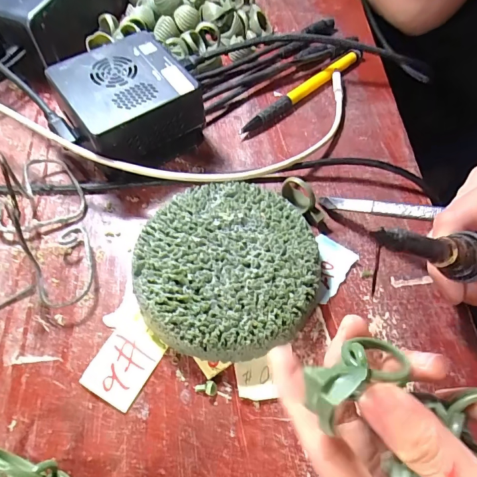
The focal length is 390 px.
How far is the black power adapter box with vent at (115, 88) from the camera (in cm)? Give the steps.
Edges: (73, 129), (196, 80)
Physical span parallel to the image plane ≈ 9.1 cm
Span in the image = √((196 - 73)² + (129 - 80)²) = 132 px
Depth = focal length × physical span / span in the image = 390 × 9.1 / 132 = 26.9 cm
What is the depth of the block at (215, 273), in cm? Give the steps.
Edges: (132, 272), (321, 272)
Physical span parallel to the image plane ≈ 10.8 cm
Span in the image = 321 - 132 = 189 px
Depth = focal length × physical span / span in the image = 390 × 10.8 / 189 = 22.3 cm
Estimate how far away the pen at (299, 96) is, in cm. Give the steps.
Edges: (241, 135), (356, 52)
Physical span parallel to the image plane ≈ 11.4 cm
Span in the image = √((356 - 241)² + (135 - 52)²) = 142 px
Depth = focal length × physical span / span in the image = 390 × 11.4 / 142 = 31.3 cm
